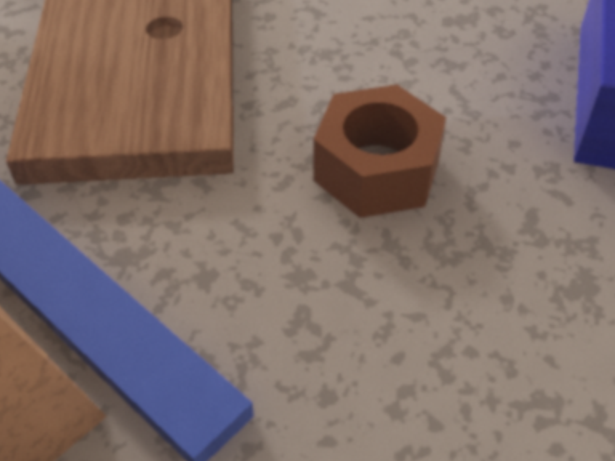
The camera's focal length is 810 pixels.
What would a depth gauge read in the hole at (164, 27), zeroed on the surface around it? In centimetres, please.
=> 0.4
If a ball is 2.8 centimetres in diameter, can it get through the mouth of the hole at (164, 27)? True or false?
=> false
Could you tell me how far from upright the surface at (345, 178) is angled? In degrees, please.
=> 0
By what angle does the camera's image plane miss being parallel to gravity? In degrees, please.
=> 51
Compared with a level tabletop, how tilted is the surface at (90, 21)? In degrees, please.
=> 0
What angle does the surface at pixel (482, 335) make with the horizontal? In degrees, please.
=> 0
